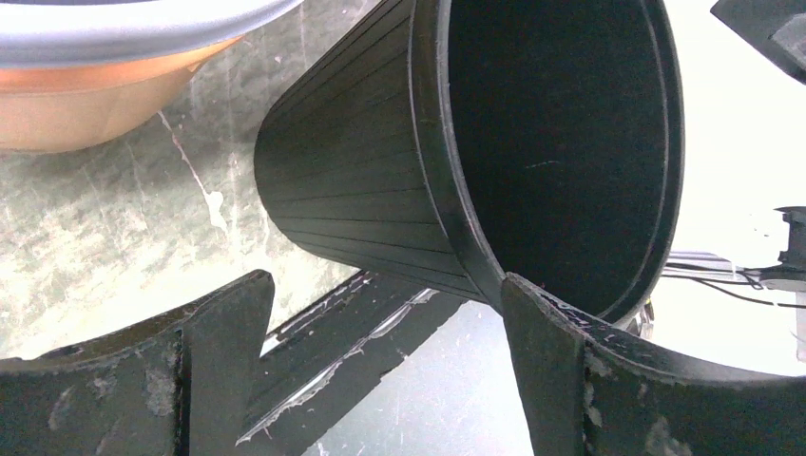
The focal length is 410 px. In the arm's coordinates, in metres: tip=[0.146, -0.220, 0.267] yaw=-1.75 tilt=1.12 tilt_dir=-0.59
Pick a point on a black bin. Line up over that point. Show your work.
Black bin: pixel (469, 149)
Going straight down, the gripper lands at: (203, 269)
Error right in the picture: about 0.194 m
Error up in the picture: about 0.113 m
Picture right, in the arm's axes = (cos(yaw), sin(yaw)) = (cos(-1.75), sin(-1.75)) = (-0.178, -0.984)
Picture up, in the arm's axes = (-sin(yaw), cos(yaw)) = (0.984, -0.178)
Move = error right * picture right + error up * picture up = 0.194 * (-0.178, -0.984) + 0.113 * (0.984, -0.178) = (0.077, -0.211) m
Target = tip + move = (0.146, -0.220) + (0.077, -0.211) = (0.223, -0.431) m
Distance to move = sqrt(0.077^2 + (-0.211)^2) = 0.225 m
Lined up before moving (within 0.02 m)? 0.225 >= 0.02, so no
